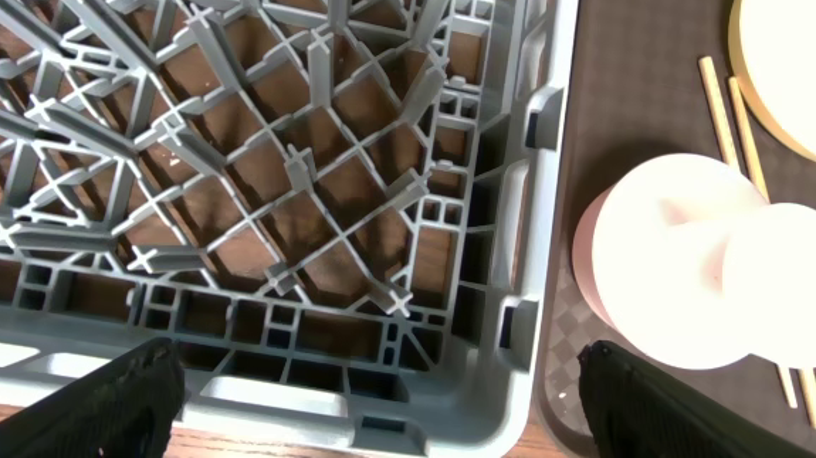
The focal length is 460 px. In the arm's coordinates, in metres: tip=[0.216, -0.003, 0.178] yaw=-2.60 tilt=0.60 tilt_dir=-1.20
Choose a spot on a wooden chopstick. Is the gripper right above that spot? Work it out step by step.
Wooden chopstick: pixel (752, 162)
Spot straight below the gripper: (337, 299)
Gap right in the picture: about 0.280 m
Gap up in the picture: about 0.093 m
Picture right, in the arm's axes = (cos(yaw), sin(yaw)) = (cos(-2.60), sin(-2.60)) = (-0.857, -0.516)
Picture up, in the arm's axes = (-sin(yaw), cos(yaw)) = (0.516, -0.857)
Move = gap right * picture right + gap up * picture up = 0.280 * (-0.857, -0.516) + 0.093 * (0.516, -0.857) = (-0.192, -0.224) m
New position = tip + move = (0.216, -0.003) + (-0.192, -0.224) = (0.024, -0.227) m
Distance to move = sqrt((-0.192)^2 + (-0.224)^2) = 0.295 m
Lined up (within 0.02 m)? 0.295 >= 0.02, so no
